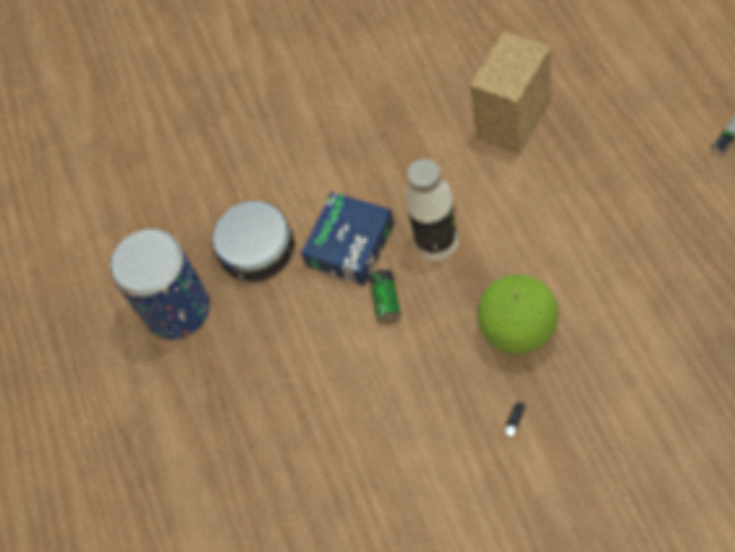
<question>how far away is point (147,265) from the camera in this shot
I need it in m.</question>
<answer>1.083m.</answer>
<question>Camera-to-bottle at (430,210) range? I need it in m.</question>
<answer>1.082m.</answer>
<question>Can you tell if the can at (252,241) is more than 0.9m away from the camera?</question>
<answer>Yes.</answer>
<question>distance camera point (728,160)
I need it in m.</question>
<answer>1.170m.</answer>
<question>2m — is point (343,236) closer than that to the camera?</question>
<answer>Yes.</answer>
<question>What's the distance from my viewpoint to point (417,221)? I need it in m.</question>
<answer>1.102m.</answer>
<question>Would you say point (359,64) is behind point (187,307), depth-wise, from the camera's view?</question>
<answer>Yes.</answer>
